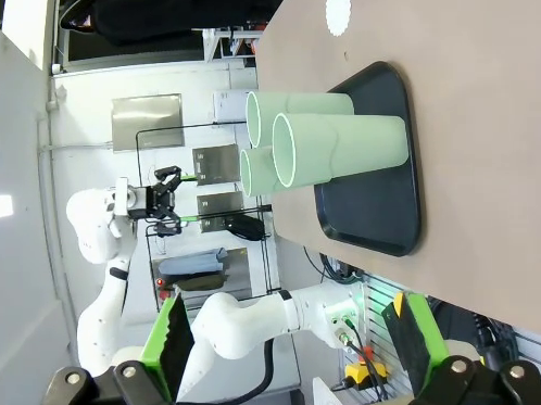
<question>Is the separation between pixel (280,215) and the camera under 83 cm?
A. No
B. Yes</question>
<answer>A.</answer>
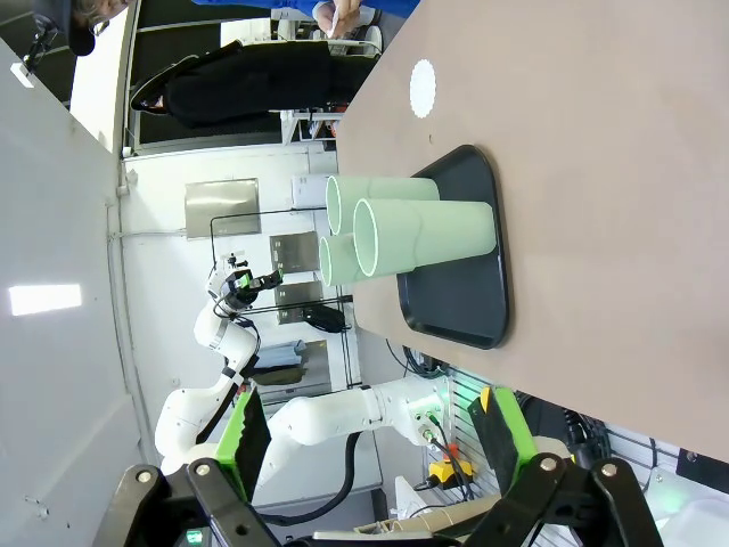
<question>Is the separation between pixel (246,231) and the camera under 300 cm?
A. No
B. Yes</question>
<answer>A.</answer>
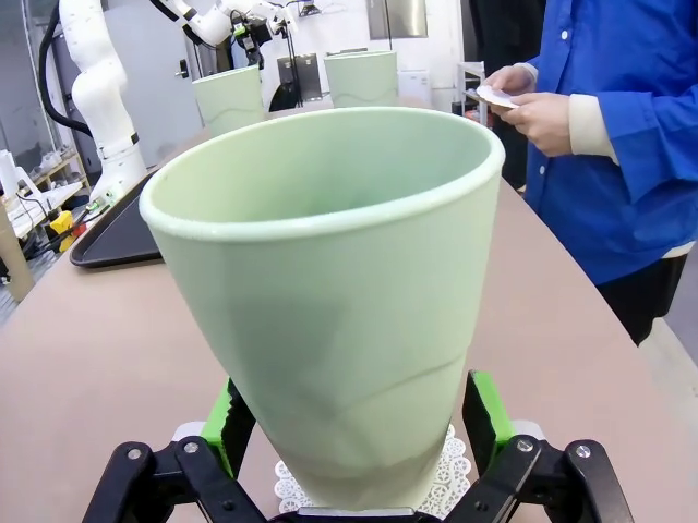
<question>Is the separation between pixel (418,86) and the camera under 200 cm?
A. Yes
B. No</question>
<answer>B.</answer>
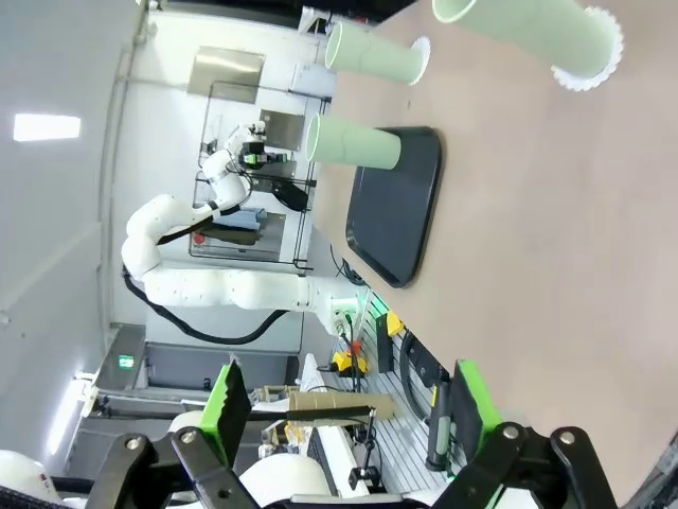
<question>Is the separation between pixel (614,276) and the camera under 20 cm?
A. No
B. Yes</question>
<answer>A.</answer>
